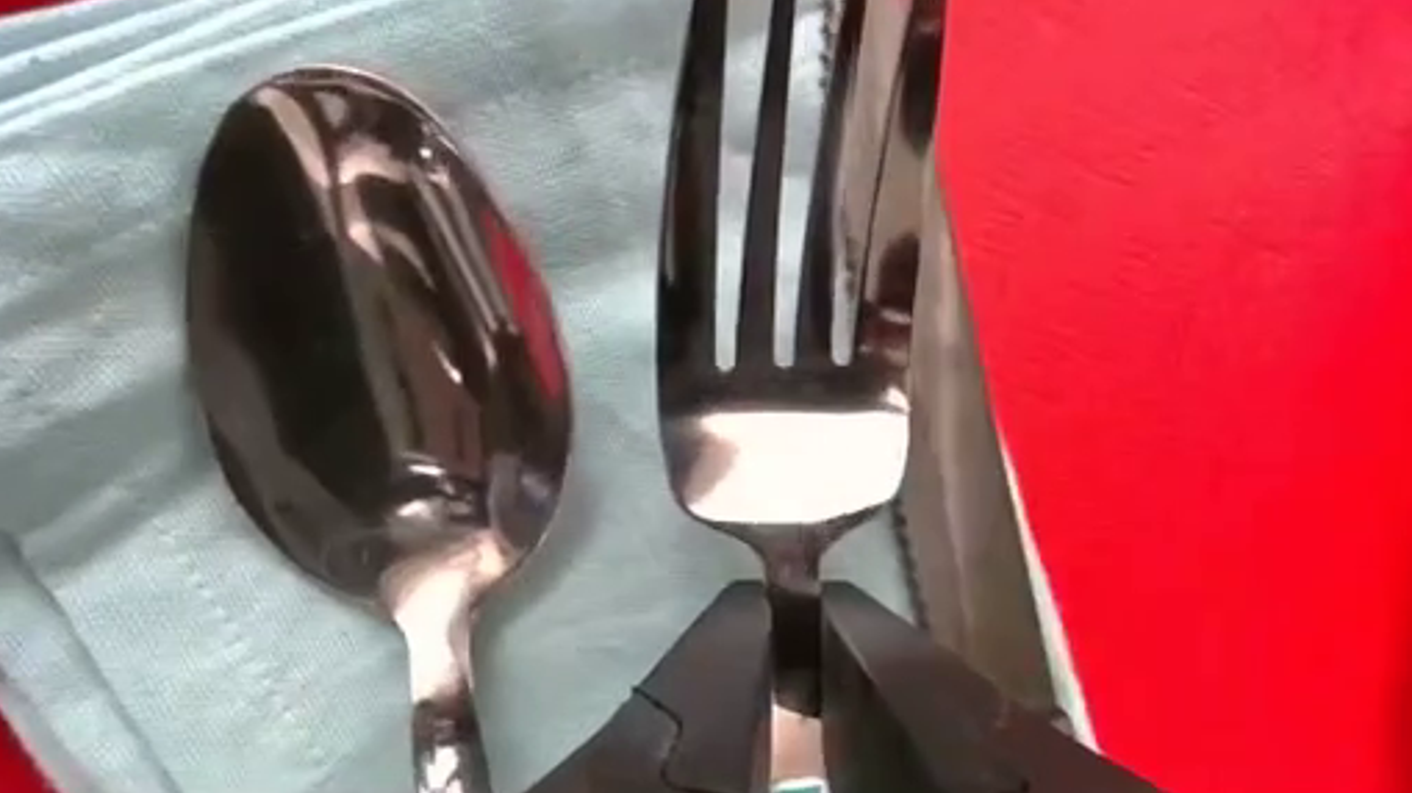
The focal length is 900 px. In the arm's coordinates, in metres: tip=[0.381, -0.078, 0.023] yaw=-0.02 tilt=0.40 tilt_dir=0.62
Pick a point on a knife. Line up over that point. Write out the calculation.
Knife: at (941, 533)
Going straight down, the gripper lands at: (757, 600)
Error right in the image ~ 0.025 m
Error up in the image ~ 0.008 m
Image right, in the arm's axes = (cos(yaw), sin(yaw)) = (cos(-0.02), sin(-0.02)) = (1.000, -0.020)
Image up, in the arm's axes = (-sin(yaw), cos(yaw)) = (0.020, 1.000)
Move = error right * image right + error up * image up = 0.025 * (1.000, -0.020) + 0.008 * (0.020, 1.000) = (0.025, 0.007) m
Target = tip + move = (0.381, -0.078) + (0.025, 0.007) = (0.406, -0.071) m
Distance to move = sqrt(0.025**2 + 0.007**2) = 0.026 m
Lined up already (within 0.02 m)? 0.026 >= 0.02, so no
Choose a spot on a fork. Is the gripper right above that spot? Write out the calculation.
Fork: at (789, 461)
Going straight down, the gripper lands at: (757, 600)
Error right in the image ~ -0.003 m
Error up in the image ~ 0.021 m
Image right, in the arm's axes = (cos(yaw), sin(yaw)) = (cos(-0.02), sin(-0.02)) = (1.000, -0.020)
Image up, in the arm's axes = (-sin(yaw), cos(yaw)) = (0.020, 1.000)
Move = error right * image right + error up * image up = -0.003 * (1.000, -0.020) + 0.021 * (0.020, 1.000) = (-0.003, 0.021) m
Target = tip + move = (0.381, -0.078) + (-0.003, 0.021) = (0.378, -0.057) m
Distance to move = sqrt((-0.003)**2 + 0.021**2) = 0.021 m
Lined up (within 0.02 m)? 0.021 >= 0.02, so no
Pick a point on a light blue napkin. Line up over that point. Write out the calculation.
Light blue napkin: at (51, 384)
Going straight down, the gripper lands at: (757, 600)
Error right in the image ~ -0.081 m
Error up in the image ~ 0.030 m
Image right, in the arm's axes = (cos(yaw), sin(yaw)) = (cos(-0.02), sin(-0.02)) = (1.000, -0.020)
Image up, in the arm's axes = (-sin(yaw), cos(yaw)) = (0.020, 1.000)
Move = error right * image right + error up * image up = -0.081 * (1.000, -0.020) + 0.030 * (0.020, 1.000) = (-0.080, 0.032) m
Target = tip + move = (0.381, -0.078) + (-0.080, 0.032) = (0.301, -0.046) m
Distance to move = sqrt((-0.080)**2 + 0.032**2) = 0.086 m
Lined up already (within 0.02 m)? 0.086 >= 0.02, so no
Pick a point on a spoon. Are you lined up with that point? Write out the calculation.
Spoon: at (381, 328)
Going straight down, the gripper lands at: (757, 600)
Error right in the image ~ -0.047 m
Error up in the image ~ 0.036 m
Image right, in the arm's axes = (cos(yaw), sin(yaw)) = (cos(-0.02), sin(-0.02)) = (1.000, -0.020)
Image up, in the arm's axes = (-sin(yaw), cos(yaw)) = (0.020, 1.000)
Move = error right * image right + error up * image up = -0.047 * (1.000, -0.020) + 0.036 * (0.020, 1.000) = (-0.046, 0.037) m
Target = tip + move = (0.381, -0.078) + (-0.046, 0.037) = (0.335, -0.041) m
Distance to move = sqrt((-0.046)**2 + 0.037**2) = 0.059 m
Lined up (within 0.02 m)? 0.059 >= 0.02, so no
